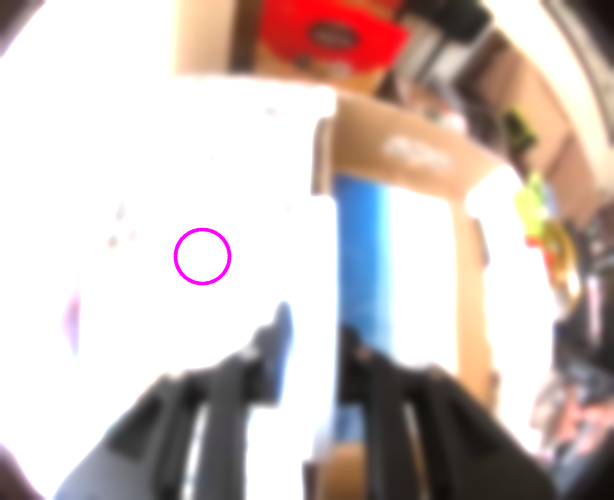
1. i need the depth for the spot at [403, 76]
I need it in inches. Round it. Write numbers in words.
Thirty-one inches.
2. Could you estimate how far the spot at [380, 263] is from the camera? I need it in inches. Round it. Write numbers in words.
Six inches.
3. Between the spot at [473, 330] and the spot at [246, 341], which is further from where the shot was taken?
The spot at [473, 330].
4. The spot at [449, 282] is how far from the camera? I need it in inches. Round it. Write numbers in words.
Six inches.
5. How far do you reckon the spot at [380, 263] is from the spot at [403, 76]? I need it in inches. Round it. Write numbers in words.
Forty-two inches.
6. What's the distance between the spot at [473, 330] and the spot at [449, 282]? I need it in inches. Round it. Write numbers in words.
Two inches.
